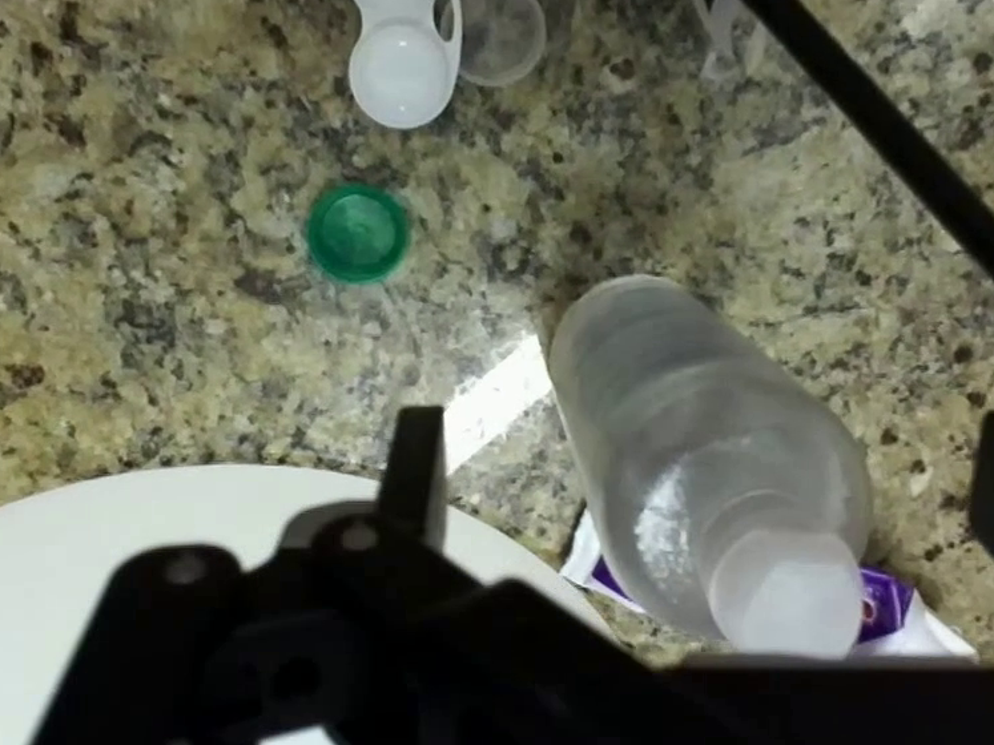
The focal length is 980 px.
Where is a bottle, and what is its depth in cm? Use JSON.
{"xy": [721, 459], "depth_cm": 18.4}
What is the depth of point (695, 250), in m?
0.309
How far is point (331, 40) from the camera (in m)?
0.290
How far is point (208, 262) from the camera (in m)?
0.303
